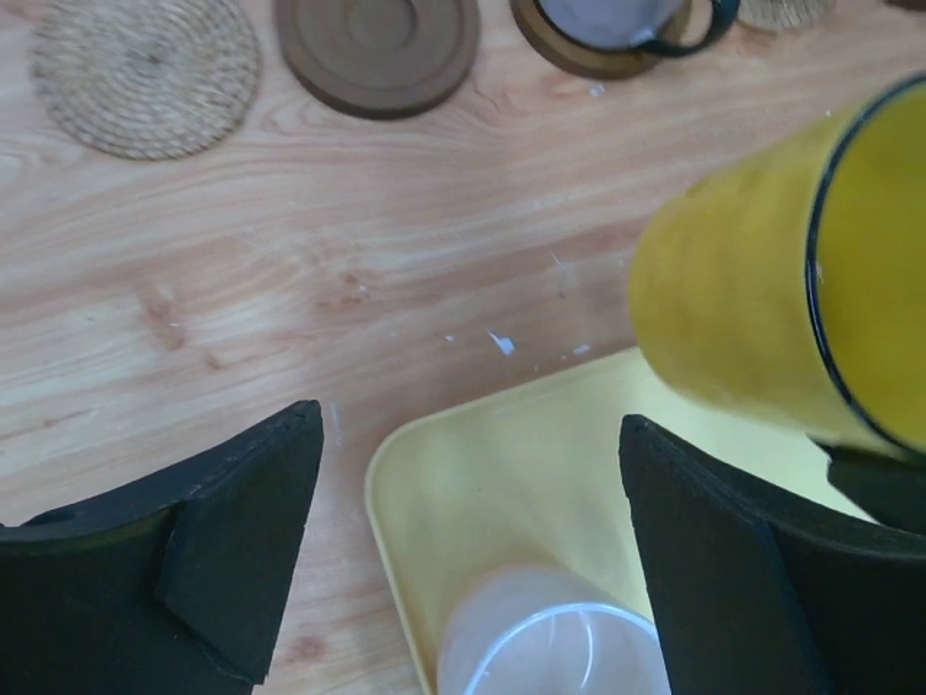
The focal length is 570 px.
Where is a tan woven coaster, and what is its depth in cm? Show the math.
Pixel: (145, 65)
Edge pixels: (32, 80), (258, 80)
Apparent span = 258 − 32 = 226 px
Physical span ≈ 10.7 cm
Distance = focal length × physical span / apparent span = 570 × 10.7 / 226 = 27.0 cm
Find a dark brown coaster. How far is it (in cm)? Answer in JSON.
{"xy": [378, 44], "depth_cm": 30.1}
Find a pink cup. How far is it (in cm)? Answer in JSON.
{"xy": [557, 643], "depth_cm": 26.3}
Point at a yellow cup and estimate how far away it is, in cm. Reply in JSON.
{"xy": [776, 304], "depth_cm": 12.4}
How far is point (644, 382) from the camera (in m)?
0.30
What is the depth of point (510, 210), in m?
0.31
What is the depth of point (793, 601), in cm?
6.8
